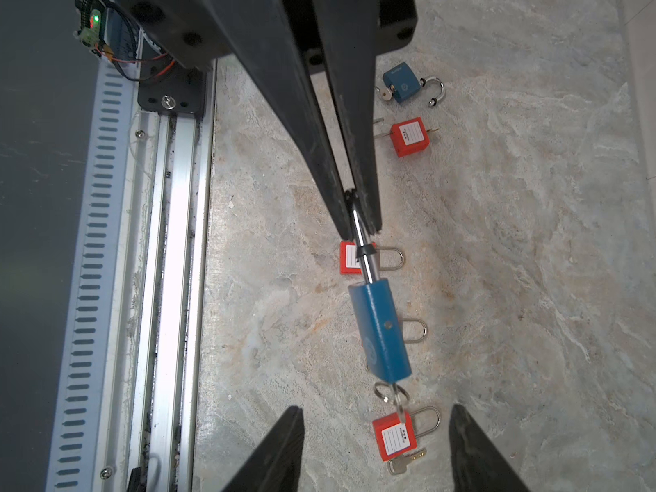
Using the gripper's own axes, the move from the fingertips to the key at [397, 465] is 4 cm to the right, 28 cm down and 15 cm forward.
Laterally, the half-hidden blue padlock at [400, 80] lies away from the gripper tips by 5 cm to the right.
The approach depth from the fingertips to the half-hidden blue padlock at [400, 80] is about 41 cm.
